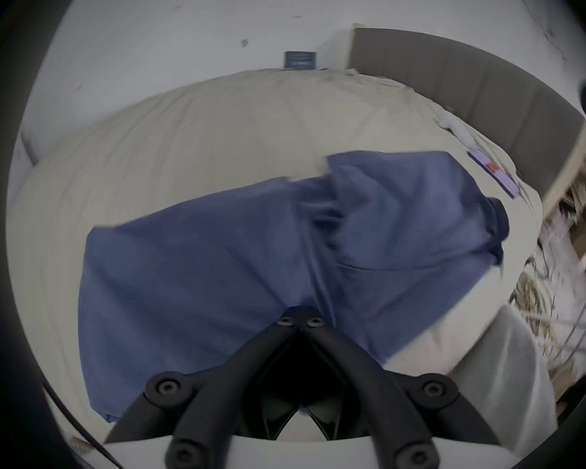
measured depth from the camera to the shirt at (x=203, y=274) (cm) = 14.8
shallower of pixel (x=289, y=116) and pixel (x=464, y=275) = pixel (x=464, y=275)
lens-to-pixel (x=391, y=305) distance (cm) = 13.9
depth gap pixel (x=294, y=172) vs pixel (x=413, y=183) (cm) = 4.0
